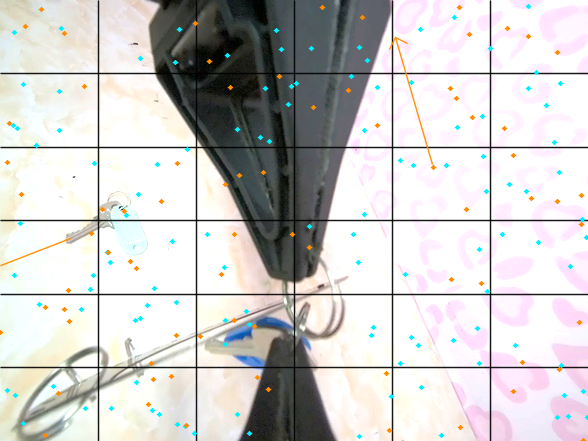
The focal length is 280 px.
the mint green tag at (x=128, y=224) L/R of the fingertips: Left.
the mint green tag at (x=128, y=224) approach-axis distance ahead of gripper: 164 millimetres.
